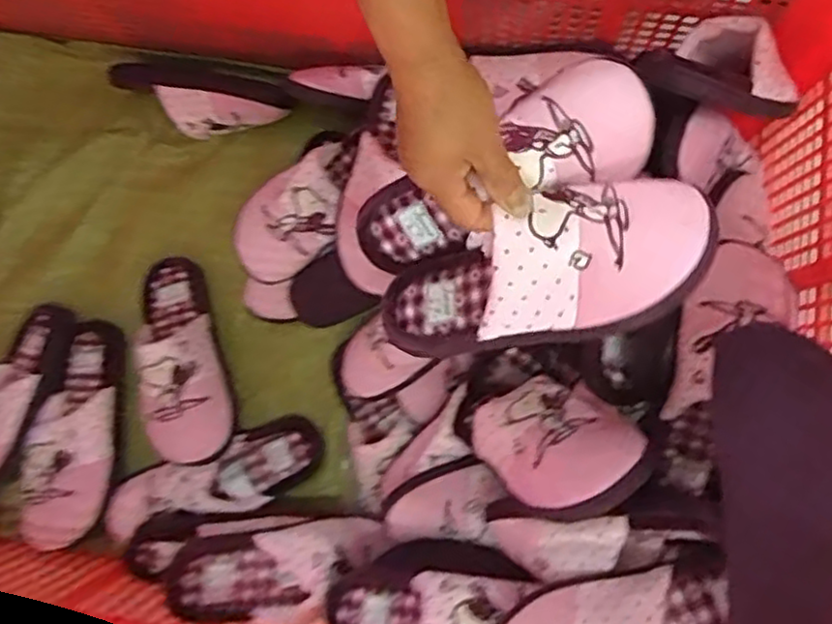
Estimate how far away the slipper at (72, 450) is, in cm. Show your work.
Edge pixels: (88, 320), (56, 550)
Actual span across the view ≈ 26.5 cm
Span in pixels = √((88 - 56)² + (550 - 320)²) = 232 px
Focal length ≈ 690 px
Distance = focal length · actual span / span in pixels = 690 · 26.5 / 232 = 78.8 cm
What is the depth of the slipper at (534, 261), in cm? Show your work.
Edge pixels: (388, 286), (715, 244)
Actual span across the view ≈ 22.8 cm
Span in pixels = √((715 - 388)² + (286 - 244)²) = 330 px
Distance = focal length · actual span / span in pixels = 690 · 22.8 / 330 = 47.7 cm
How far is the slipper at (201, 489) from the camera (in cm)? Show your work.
Edge pixels: (105, 526), (323, 440)
Actual span across the view ≈ 26.5 cm
Span in pixels = √((323 - 105)² + (526 - 440)²) = 234 px
Distance = focal length · actual span / span in pixels = 690 · 26.5 / 234 = 78.1 cm
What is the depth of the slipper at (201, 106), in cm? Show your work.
Edge pixels: (108, 70), (291, 112)
Actual span across the view ≈ 23.9 cm
Span in pixels = √((291 - 108)² + (112 - 70)²) = 188 px
Distance = focal length · actual span / span in pixels = 690 · 23.9 / 188 = 87.7 cm
